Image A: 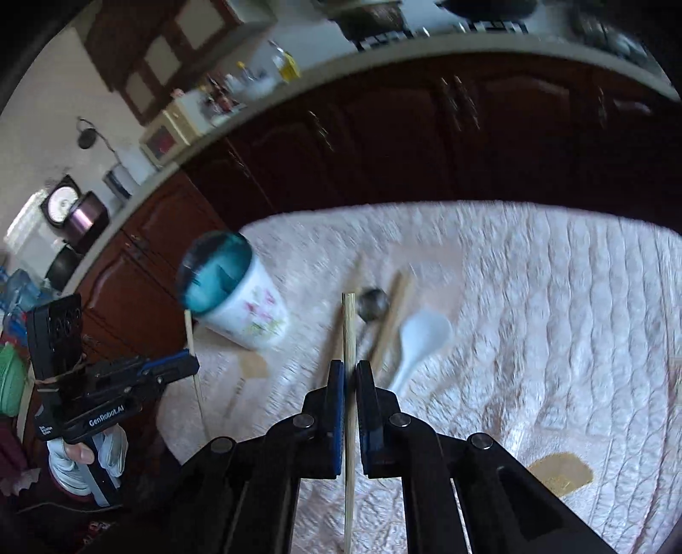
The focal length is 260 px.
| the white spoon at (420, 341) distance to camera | 10.7 inches. |
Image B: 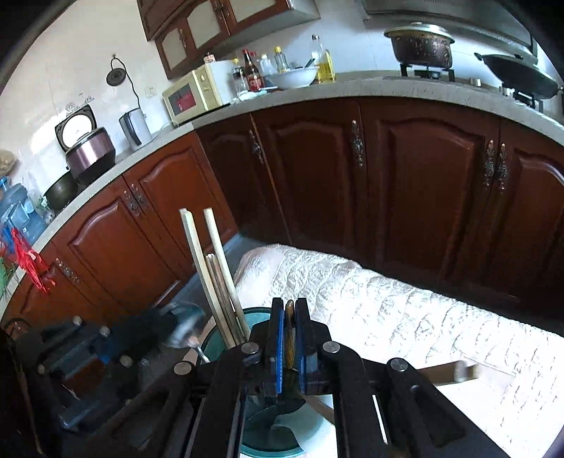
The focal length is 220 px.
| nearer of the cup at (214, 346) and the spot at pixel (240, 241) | The cup at (214, 346). |
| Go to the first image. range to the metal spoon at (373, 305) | 12.1 inches. |
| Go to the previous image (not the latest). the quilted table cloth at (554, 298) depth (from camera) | 8.7 inches. |
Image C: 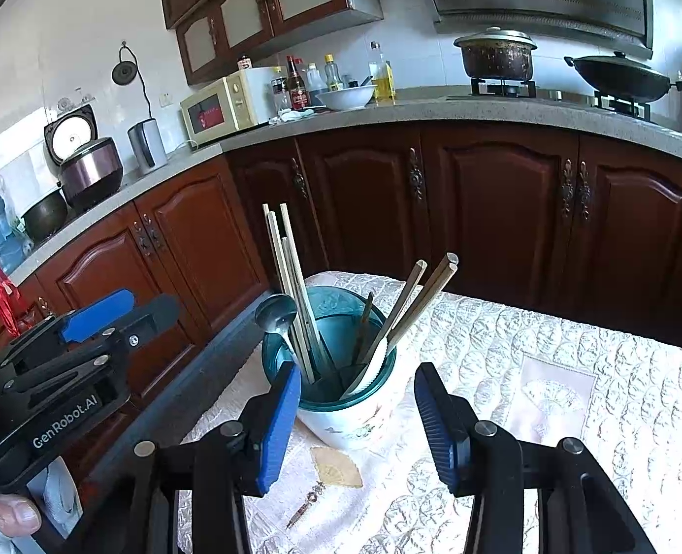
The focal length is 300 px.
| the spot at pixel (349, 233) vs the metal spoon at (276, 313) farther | The spot at pixel (349, 233). |
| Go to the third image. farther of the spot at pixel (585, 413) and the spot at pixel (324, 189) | The spot at pixel (324, 189). |
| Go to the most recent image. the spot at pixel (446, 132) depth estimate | 25.8 inches. |
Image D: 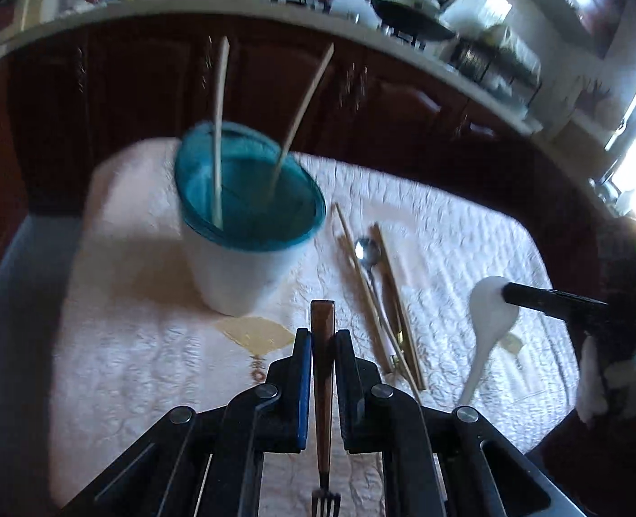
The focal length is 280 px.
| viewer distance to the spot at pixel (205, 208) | 8.5 inches. |
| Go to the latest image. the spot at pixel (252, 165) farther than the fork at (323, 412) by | 5.0 inches. |
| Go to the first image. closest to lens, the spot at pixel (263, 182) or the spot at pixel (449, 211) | The spot at pixel (449, 211). |
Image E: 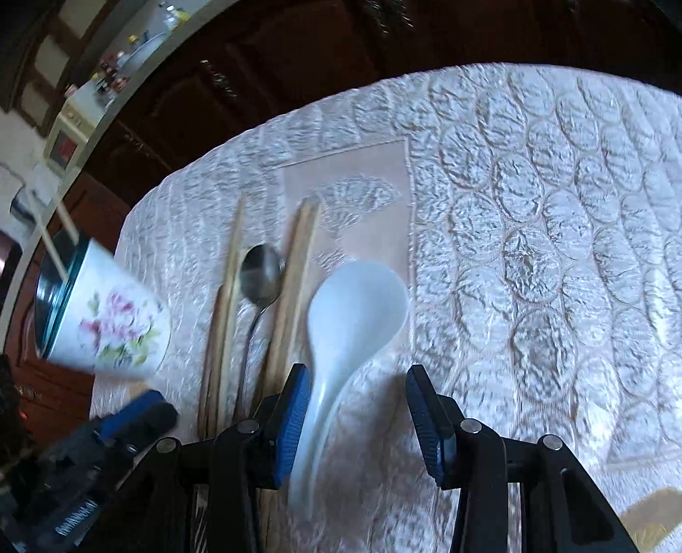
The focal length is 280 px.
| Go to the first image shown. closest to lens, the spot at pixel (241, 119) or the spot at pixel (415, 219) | The spot at pixel (415, 219). |
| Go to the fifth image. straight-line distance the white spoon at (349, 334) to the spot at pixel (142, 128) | 37.7 inches. |
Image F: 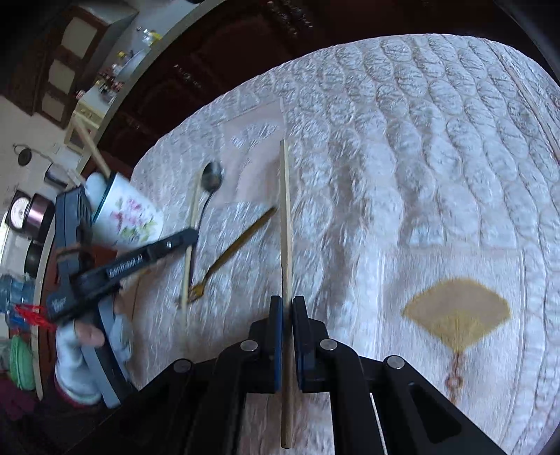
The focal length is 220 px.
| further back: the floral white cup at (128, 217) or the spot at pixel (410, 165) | The floral white cup at (128, 217). |
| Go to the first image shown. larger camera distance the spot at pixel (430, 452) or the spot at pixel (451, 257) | The spot at pixel (451, 257). |
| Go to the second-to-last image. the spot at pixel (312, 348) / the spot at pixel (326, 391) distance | 1.0 inches. |
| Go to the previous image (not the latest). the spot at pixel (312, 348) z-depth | 6.0 inches. |
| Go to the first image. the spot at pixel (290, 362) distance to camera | 12.8 inches. |
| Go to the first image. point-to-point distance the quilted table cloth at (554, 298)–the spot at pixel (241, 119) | 38.7 inches. |
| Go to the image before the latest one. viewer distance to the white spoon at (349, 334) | 5.8 inches. |
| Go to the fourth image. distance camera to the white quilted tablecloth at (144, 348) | 8.0 inches. |
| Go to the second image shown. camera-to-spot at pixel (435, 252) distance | 25.3 inches. |
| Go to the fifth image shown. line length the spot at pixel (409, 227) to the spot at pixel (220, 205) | 7.0 inches. |
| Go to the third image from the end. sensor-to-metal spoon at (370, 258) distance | 14.1 inches. |
